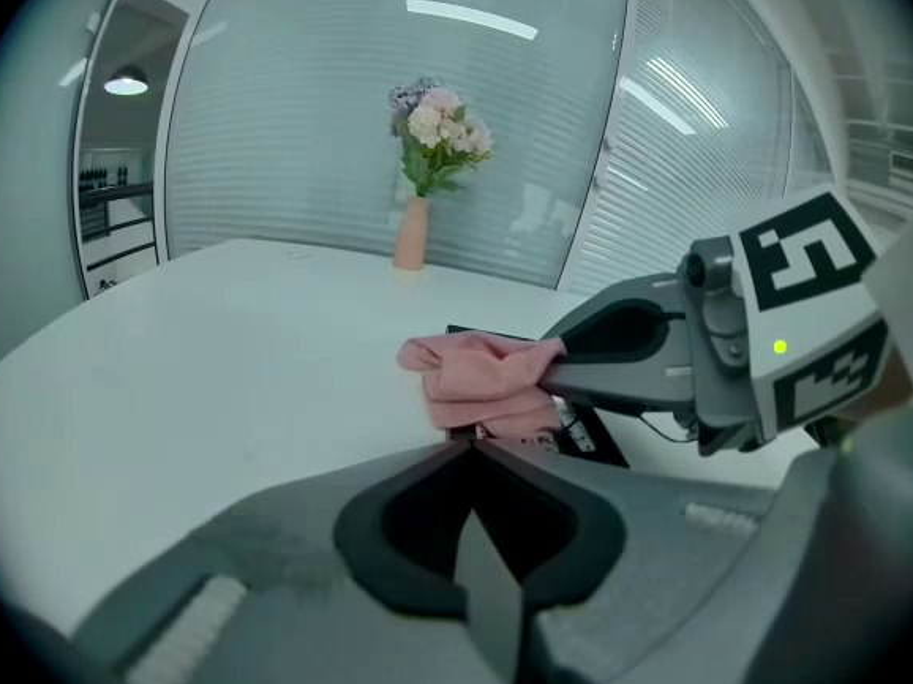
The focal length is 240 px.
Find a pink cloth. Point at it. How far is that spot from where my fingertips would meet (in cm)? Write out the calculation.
Where the fingertips would meet: pixel (478, 425), depth ≈ 11.0 cm
Pink cloth: pixel (477, 376), depth ≈ 14.4 cm
Forward = object depth - fingertip depth = 14.4 - 11.0 = 3.4 cm
Right of the fingertips ≈ 0.2 cm
Down from the fingertips ≈ -1.6 cm
Distance = √(forward² + right² + down²) = √(3.4² + 0.2² + (-1.6)²) = 3.8 cm
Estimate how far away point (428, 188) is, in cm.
36.7
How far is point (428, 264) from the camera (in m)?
0.482
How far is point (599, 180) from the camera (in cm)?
45.0
